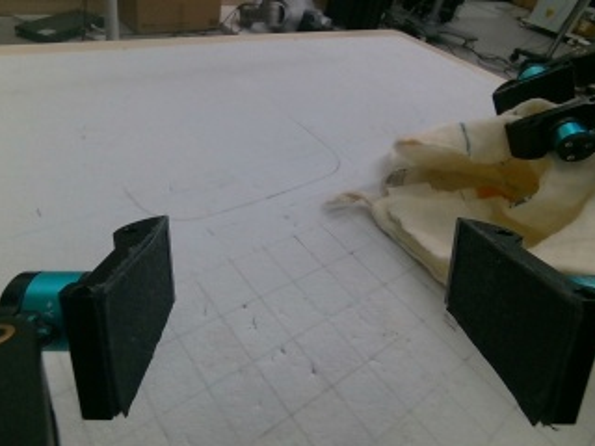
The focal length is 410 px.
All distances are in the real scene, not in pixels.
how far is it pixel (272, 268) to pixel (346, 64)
325 mm
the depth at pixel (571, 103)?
210 mm
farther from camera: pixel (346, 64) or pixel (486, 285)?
pixel (346, 64)
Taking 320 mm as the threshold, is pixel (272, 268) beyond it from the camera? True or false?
false
